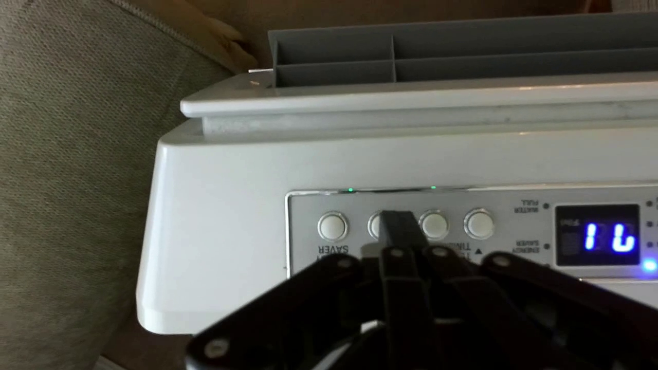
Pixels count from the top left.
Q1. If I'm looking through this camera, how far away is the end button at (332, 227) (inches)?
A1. It's about 7.7 inches away.

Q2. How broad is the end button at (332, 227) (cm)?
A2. That'd be about 1.6 centimeters.

